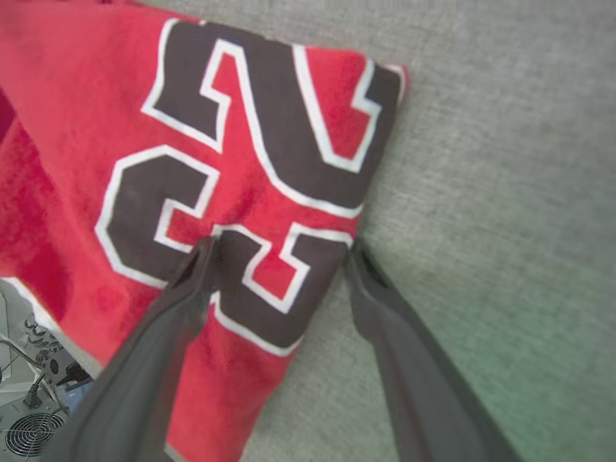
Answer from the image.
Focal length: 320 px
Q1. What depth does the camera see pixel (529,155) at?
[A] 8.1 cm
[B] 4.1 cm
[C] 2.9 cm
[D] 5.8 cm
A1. [A] 8.1 cm

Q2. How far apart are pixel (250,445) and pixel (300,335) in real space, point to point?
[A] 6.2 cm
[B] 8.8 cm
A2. [A] 6.2 cm

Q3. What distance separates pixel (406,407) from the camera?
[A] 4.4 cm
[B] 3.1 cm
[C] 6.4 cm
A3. [C] 6.4 cm

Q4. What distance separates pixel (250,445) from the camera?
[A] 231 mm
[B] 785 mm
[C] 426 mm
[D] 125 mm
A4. [D] 125 mm

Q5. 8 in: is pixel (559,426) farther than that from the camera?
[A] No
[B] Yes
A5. [A] No

